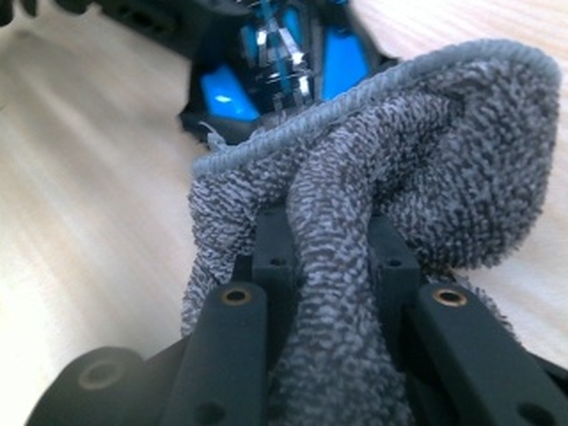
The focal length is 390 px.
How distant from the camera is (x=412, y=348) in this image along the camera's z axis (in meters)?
0.07

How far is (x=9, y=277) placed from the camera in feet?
0.46

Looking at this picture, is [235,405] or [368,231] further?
[368,231]

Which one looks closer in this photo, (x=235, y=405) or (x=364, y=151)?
(x=235, y=405)

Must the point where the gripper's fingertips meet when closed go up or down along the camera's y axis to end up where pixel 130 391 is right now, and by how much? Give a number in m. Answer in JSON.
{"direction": "down", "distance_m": 0.018}

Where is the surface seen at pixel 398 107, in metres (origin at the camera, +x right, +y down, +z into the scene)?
(0.025, -0.023, 0.083)

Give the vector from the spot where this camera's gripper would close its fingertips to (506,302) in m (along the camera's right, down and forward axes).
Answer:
(0.057, 0.020, 0.001)

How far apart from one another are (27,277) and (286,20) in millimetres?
129

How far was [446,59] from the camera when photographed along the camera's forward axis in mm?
82

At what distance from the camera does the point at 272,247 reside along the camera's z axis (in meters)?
0.07

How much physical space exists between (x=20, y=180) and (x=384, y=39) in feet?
0.53

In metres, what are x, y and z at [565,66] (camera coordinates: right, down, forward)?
(0.107, -0.056, 0.144)

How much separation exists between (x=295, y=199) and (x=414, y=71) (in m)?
0.04

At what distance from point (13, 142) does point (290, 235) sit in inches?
6.00

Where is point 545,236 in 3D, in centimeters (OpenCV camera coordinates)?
(8.2, 0.7, 12.0)

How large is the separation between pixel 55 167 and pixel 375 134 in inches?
5.35

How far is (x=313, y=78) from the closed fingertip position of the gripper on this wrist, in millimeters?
50

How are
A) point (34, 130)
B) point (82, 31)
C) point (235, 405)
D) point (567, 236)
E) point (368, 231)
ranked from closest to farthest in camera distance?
point (235, 405) → point (368, 231) → point (567, 236) → point (34, 130) → point (82, 31)

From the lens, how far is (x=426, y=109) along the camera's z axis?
82 millimetres

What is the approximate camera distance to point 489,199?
3.11 inches

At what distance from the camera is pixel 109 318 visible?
0.13m

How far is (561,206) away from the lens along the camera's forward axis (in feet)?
0.41

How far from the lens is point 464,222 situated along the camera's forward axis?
3.21 inches

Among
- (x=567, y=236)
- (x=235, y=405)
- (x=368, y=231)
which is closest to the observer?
(x=235, y=405)

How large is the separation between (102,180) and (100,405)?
0.12 metres

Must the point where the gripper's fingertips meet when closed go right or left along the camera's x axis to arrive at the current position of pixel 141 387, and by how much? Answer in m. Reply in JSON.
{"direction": "left", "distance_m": 0.030}

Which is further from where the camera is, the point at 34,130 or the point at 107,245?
the point at 34,130
